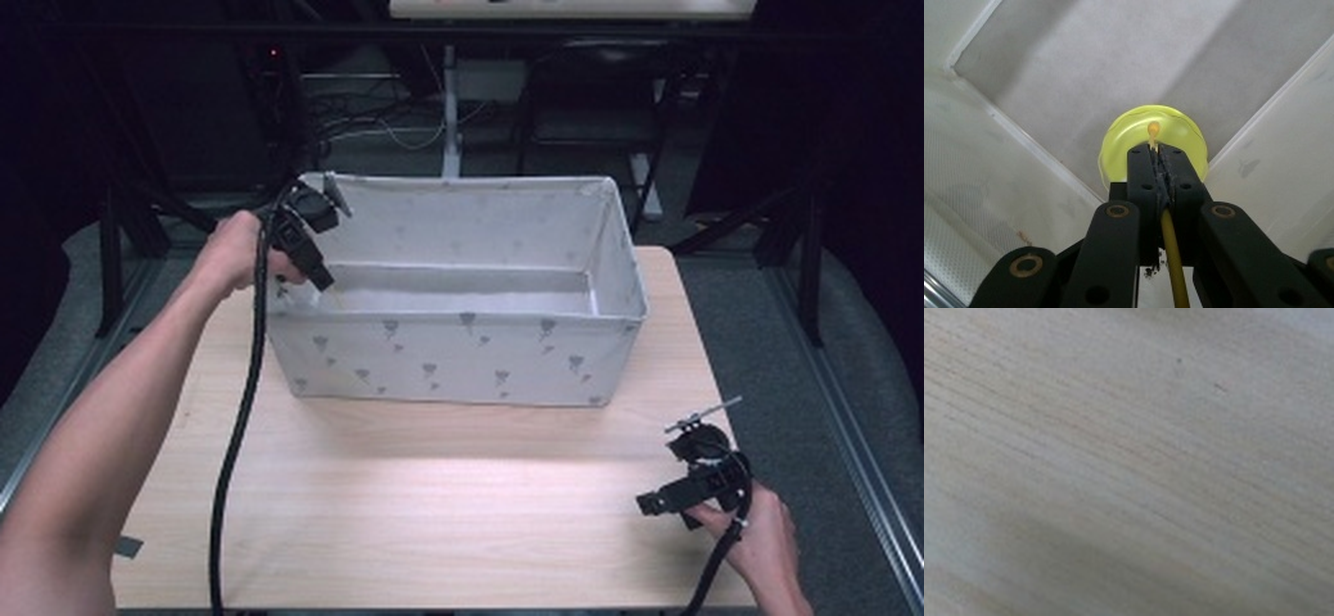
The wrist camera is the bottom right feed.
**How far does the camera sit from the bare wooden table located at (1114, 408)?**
4.7 inches.

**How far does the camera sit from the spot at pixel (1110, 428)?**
4.7 inches.

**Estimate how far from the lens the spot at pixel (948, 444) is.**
4.7 inches.

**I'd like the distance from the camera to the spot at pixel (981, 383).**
4.8 inches.

